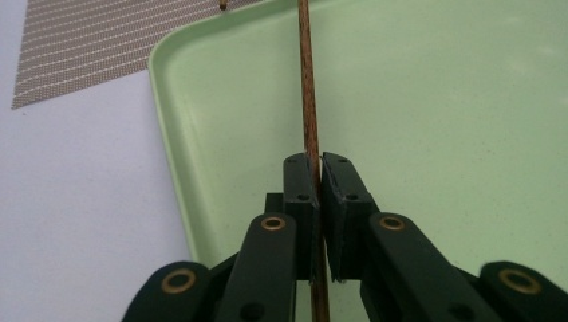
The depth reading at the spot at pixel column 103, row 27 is 23.0 centimetres.
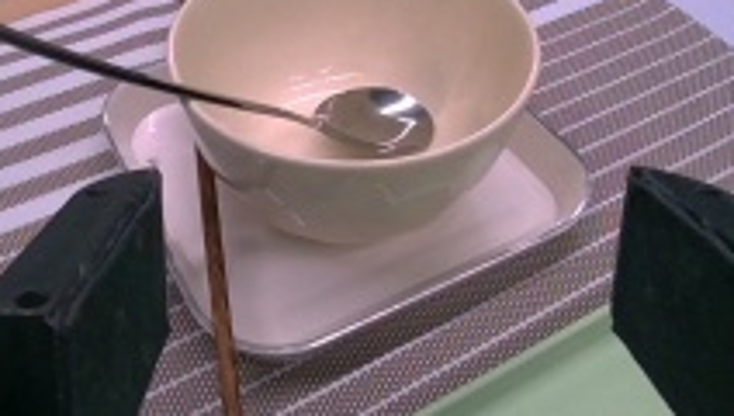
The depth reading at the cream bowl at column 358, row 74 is 30.1 centimetres.
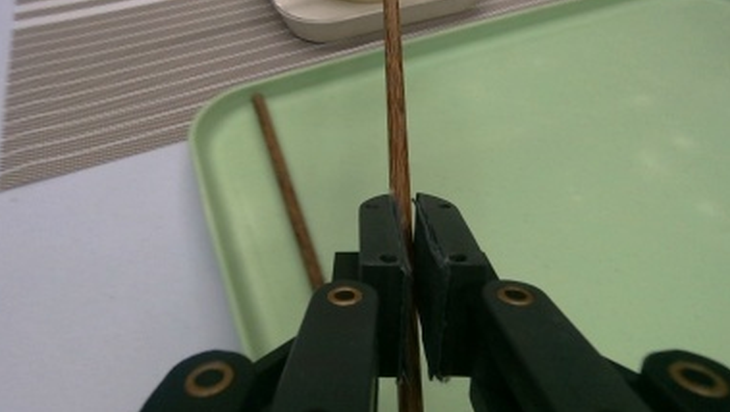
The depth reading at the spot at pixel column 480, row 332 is 7.3 centimetres.
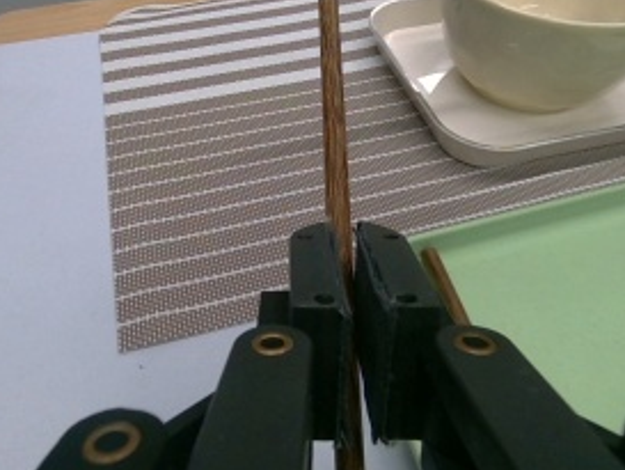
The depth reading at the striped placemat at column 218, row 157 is 25.8 centimetres.
